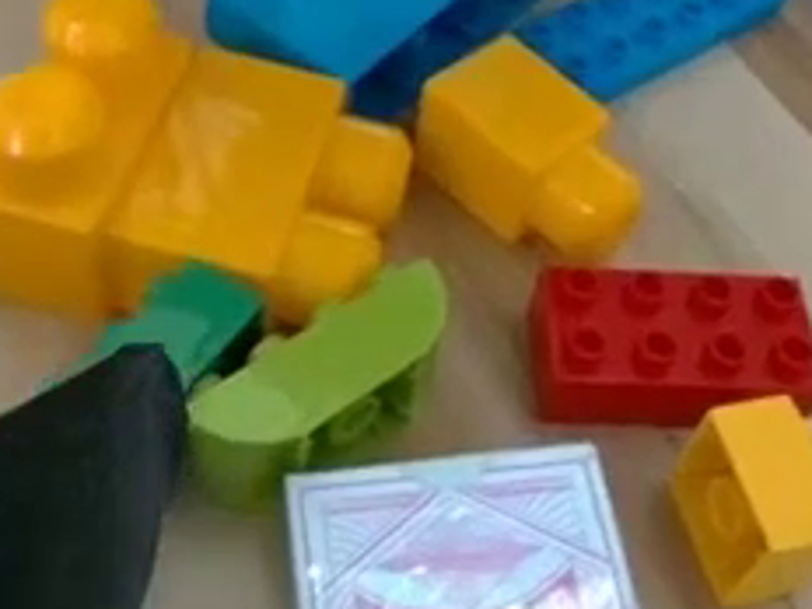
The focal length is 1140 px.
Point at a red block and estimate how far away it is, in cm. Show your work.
Position in the image: (663, 344)
Opposite edges: (674, 426), (679, 275)
Apparent span = √((679 - 674)² + (426 - 275)²) = 151 px
Physical span ≈ 3.5 cm
Depth = focal length · physical span / apparent span = 1140 · 3.5 / 151 = 26.4 cm
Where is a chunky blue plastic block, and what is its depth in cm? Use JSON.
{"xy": [621, 36], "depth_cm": 33.4}
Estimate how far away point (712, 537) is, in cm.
24.4
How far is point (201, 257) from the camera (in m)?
0.247
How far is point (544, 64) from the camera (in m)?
0.298
